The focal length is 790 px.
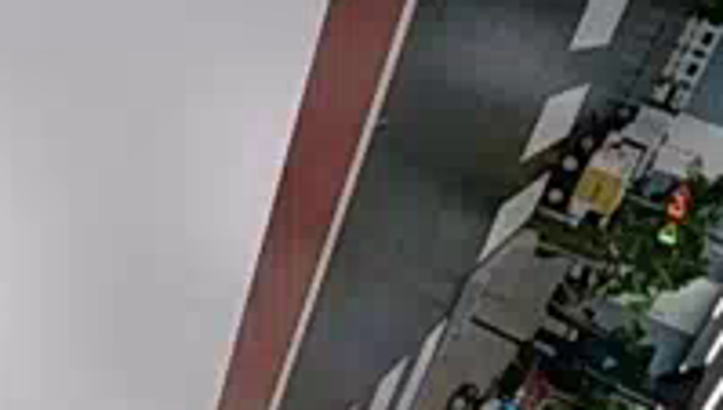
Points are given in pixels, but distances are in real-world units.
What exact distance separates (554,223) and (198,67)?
8.278m

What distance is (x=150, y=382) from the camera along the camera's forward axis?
22.12 inches

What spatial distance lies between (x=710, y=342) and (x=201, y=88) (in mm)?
11087

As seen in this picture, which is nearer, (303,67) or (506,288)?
(303,67)

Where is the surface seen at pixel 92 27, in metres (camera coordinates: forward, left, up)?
(0.360, 0.127, 0.085)

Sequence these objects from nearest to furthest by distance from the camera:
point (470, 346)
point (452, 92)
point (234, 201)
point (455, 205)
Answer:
point (234, 201), point (452, 92), point (455, 205), point (470, 346)

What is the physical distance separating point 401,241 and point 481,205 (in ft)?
5.176

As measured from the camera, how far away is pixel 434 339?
20.611 feet

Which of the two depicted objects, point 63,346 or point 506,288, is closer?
point 63,346

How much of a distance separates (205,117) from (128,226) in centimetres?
8.4

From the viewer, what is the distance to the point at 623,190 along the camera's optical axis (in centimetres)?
867.1

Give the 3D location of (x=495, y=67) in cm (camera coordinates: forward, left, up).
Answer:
(464.2, -71.0, 75.8)

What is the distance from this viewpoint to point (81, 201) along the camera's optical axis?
15.87 inches

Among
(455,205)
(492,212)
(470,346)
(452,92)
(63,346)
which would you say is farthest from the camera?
(470,346)

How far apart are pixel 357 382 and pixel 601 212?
15.671 ft

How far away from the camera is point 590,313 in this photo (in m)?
9.852

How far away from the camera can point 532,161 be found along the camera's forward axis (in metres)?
6.897

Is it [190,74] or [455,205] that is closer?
[190,74]

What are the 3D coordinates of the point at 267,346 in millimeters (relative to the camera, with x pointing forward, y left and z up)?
(3355, 409, -610)

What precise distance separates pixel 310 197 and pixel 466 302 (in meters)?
3.777

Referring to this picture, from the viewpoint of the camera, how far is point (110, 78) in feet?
1.263

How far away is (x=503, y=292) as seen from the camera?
8.170 meters

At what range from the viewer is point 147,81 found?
0.413m
